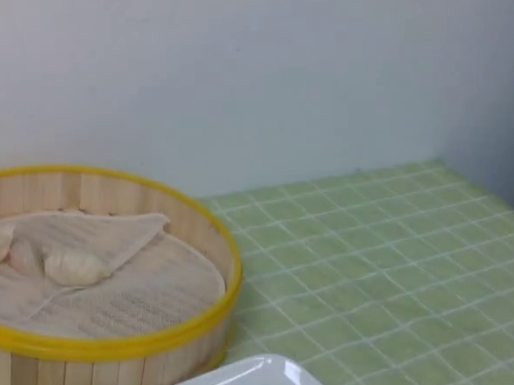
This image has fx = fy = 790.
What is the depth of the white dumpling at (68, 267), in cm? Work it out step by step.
True size ≈ 5.1 cm
Edge pixels: (44, 267), (108, 267)
Apparent size = 108 − 44 = 64 px
Depth = focal length × true size / apparent size = 790 × 5.1 / 64 = 63.0 cm
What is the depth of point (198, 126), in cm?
80.4
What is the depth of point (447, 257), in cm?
85.3
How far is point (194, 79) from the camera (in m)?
0.77
